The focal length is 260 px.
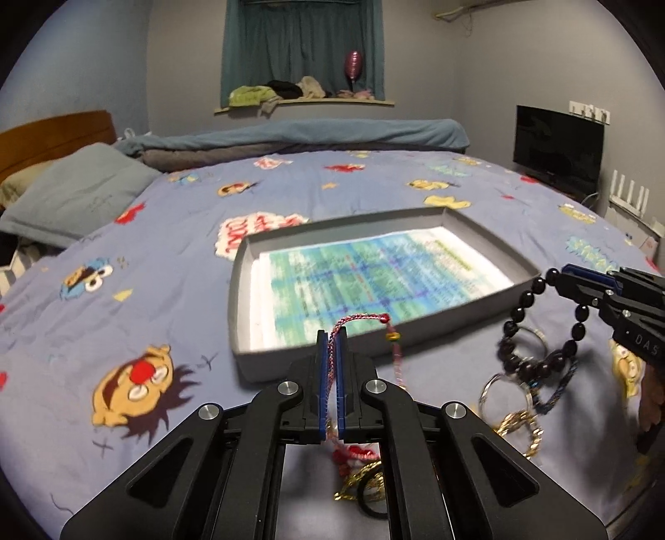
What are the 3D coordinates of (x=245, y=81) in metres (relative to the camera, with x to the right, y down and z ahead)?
(-0.831, -1.837, 1.820)

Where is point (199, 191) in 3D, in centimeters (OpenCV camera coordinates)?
(-36.4, -22.7, 60.5)

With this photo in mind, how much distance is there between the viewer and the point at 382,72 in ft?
5.80

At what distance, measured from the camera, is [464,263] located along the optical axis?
0.28m

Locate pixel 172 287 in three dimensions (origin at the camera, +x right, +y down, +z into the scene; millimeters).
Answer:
(-191, 15, 263)

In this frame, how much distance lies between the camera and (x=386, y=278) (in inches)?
10.60

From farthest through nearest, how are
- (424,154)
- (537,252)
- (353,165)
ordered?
1. (424,154)
2. (353,165)
3. (537,252)

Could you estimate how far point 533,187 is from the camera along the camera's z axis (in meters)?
0.64

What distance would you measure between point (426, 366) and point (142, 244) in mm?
452

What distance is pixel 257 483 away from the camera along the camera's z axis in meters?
0.04

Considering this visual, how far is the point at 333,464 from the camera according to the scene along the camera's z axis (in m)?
0.12

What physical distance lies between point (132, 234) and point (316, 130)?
926mm

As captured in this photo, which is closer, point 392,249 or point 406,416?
point 406,416

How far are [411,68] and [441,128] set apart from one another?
4.464ft

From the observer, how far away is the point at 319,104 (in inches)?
73.86

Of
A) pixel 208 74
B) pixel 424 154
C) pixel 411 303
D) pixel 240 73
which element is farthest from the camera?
pixel 240 73

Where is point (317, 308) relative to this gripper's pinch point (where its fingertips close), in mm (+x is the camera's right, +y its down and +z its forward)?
(-14, -4, 106)

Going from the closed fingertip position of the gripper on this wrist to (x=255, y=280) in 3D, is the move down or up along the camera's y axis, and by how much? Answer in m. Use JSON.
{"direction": "up", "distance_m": 0.029}

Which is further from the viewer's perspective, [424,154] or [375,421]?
[424,154]

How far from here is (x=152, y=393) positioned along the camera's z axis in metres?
0.14

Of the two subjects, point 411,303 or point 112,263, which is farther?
point 112,263

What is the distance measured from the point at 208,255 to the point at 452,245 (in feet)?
1.09

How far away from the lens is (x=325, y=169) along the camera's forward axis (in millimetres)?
737

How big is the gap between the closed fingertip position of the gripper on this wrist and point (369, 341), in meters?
0.05

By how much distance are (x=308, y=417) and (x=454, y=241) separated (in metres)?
0.33

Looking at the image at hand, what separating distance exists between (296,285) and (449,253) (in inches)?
7.58

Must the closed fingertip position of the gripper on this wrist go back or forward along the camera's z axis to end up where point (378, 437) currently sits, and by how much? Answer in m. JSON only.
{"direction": "back", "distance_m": 0.072}
